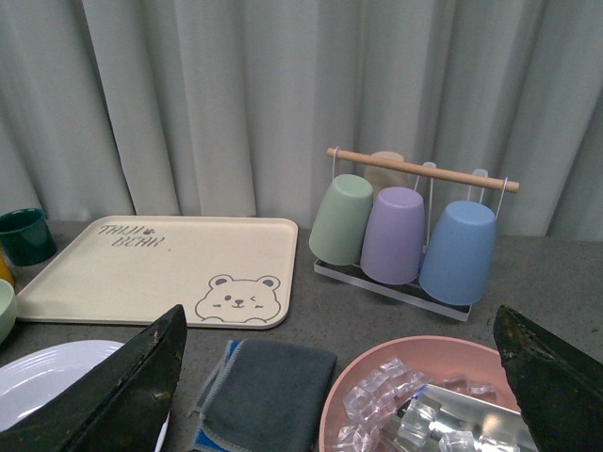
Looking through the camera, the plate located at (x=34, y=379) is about 38.9 centimetres away.
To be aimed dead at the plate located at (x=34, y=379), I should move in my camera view down.
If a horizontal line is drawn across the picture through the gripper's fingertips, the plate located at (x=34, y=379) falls below it.
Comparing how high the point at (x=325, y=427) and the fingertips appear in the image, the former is lower.
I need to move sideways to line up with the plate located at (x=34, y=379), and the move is 28.9 centimetres left.
